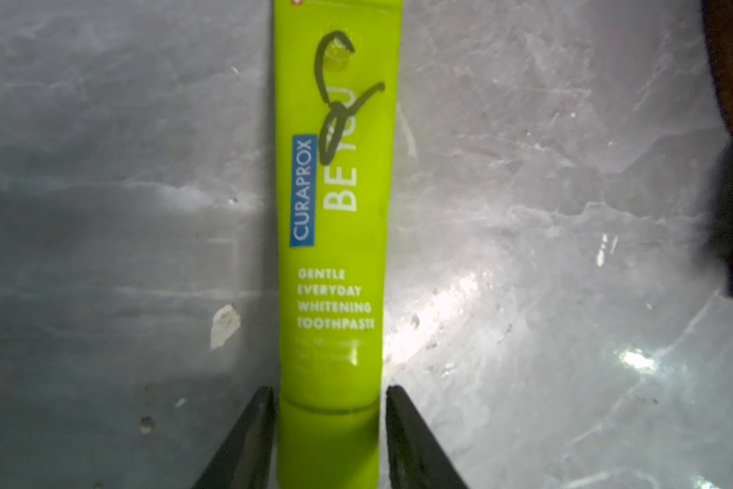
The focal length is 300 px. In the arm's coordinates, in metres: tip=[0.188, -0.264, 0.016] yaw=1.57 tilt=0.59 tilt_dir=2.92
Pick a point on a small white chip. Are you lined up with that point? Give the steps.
Small white chip: at (225, 323)
Going straight down, the gripper lands at: (337, 400)
Error right in the image ≈ -0.036 m
Error up in the image ≈ 0.022 m
Image right, in the arm's axes = (cos(yaw), sin(yaw)) = (cos(1.57), sin(1.57)) = (0.001, 1.000)
Image up, in the arm's axes = (-sin(yaw), cos(yaw)) = (-1.000, 0.001)
Move = error right × image right + error up × image up = -0.036 × (0.001, 1.000) + 0.022 × (-1.000, 0.001) = (-0.022, -0.036) m
New position = tip + move = (0.188, -0.264) + (-0.022, -0.036) = (0.166, -0.300) m
Distance to move = √((-0.022)² + (-0.036)²) = 0.042 m
Lined up (within 0.02 m)? 0.042 ≥ 0.02, so no
